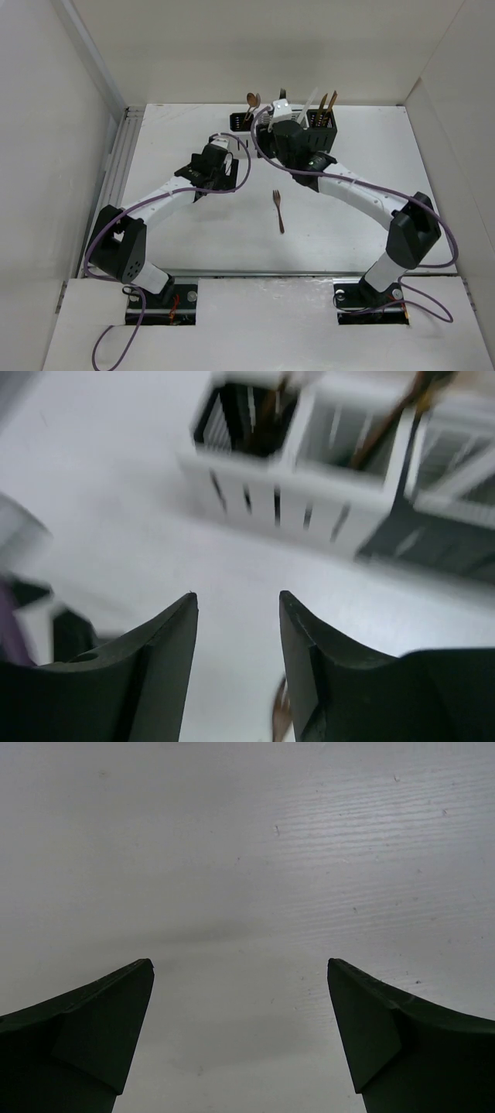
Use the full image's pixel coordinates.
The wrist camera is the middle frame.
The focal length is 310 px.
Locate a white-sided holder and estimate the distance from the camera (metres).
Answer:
(286, 503), 0.273 metres

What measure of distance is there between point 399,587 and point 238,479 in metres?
0.219

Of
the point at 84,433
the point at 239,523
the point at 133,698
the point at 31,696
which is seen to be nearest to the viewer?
the point at 31,696

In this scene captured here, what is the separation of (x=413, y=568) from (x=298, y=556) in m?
0.124

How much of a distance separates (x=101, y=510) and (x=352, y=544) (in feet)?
1.066

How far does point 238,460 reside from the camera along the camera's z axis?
0.864 ft

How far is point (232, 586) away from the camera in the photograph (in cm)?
36.5

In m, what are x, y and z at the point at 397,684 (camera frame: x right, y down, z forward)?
(0.017, 0.015, 0.036)

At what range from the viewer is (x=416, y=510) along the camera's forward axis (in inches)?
9.21

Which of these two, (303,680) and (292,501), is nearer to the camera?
(303,680)

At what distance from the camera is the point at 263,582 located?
0.363m

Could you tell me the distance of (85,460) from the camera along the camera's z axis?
436 mm

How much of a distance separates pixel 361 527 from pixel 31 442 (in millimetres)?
489

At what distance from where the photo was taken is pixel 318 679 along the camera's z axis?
0.062 meters

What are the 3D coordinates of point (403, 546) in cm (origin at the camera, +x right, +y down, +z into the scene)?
(13.8, -1.1, 27.2)

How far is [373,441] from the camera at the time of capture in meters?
0.274

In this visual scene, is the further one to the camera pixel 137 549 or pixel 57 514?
pixel 57 514

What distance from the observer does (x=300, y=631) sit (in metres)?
0.093
